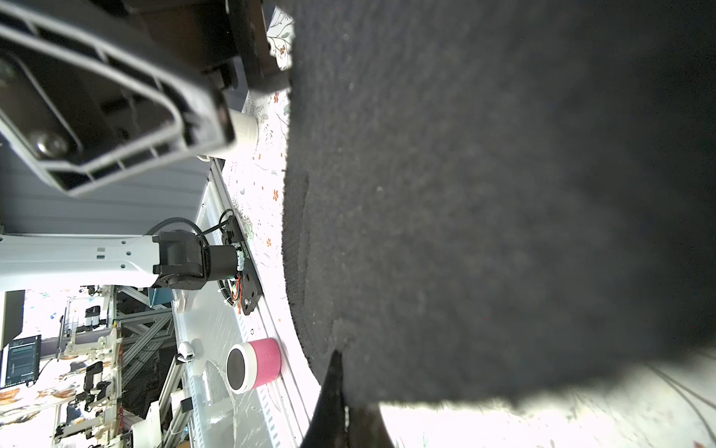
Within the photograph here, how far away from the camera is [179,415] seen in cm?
72.3

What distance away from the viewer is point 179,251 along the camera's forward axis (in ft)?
1.371

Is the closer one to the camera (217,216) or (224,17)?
(224,17)

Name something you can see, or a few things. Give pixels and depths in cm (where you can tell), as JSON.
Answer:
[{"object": "black insole", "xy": [491, 190]}, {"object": "pink-sided round can", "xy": [254, 363], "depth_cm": 37.3}]

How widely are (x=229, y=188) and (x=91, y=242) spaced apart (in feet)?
0.876

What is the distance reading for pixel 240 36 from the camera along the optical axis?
0.129 metres

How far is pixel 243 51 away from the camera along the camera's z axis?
13.4 cm

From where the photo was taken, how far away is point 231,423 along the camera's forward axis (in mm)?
523

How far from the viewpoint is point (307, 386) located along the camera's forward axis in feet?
1.174

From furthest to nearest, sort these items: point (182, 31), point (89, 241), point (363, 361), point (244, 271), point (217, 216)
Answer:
point (217, 216) > point (244, 271) > point (89, 241) > point (182, 31) > point (363, 361)

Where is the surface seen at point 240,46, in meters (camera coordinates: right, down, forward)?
(-0.062, -0.088, 0.132)

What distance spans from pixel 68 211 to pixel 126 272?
1.334ft

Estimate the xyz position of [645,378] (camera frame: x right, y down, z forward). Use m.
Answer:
(0.158, 0.079, 0.150)

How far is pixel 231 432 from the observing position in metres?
0.521

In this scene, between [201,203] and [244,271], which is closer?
[244,271]

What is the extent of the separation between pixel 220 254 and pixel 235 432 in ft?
1.086

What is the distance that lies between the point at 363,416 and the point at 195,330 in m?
0.819

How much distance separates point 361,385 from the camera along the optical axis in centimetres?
7.5
